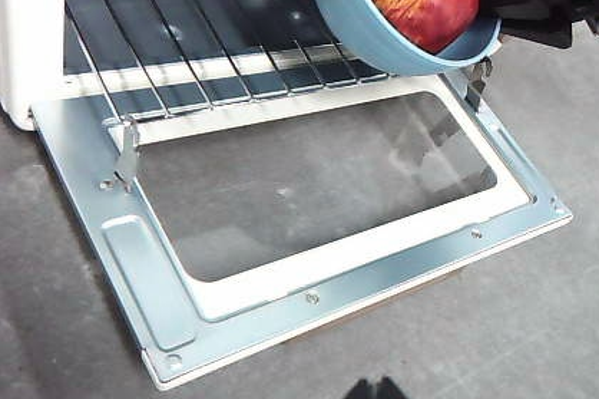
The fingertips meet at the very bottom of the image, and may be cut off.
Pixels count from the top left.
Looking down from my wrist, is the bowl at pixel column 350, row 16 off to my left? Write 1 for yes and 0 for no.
1
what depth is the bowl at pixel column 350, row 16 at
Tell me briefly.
Roughly 36 centimeters from the viewpoint.
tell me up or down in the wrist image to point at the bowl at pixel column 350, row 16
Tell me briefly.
Move up in the image.
